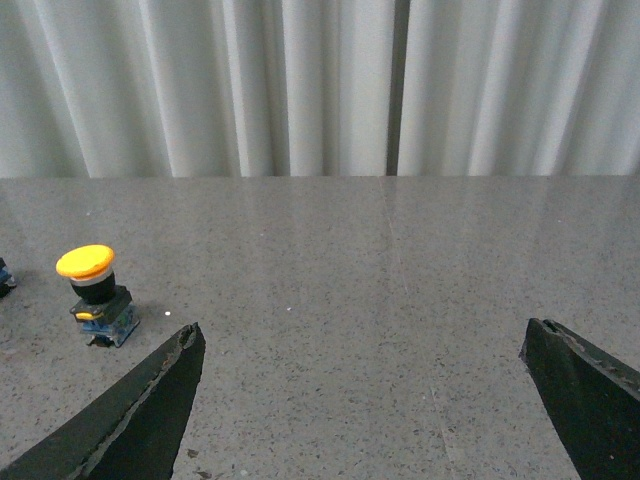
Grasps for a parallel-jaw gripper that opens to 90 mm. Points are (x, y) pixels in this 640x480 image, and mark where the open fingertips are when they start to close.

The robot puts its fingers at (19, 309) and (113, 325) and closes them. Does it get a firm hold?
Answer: No

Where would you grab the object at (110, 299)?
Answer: [[52, 284], [141, 296]]

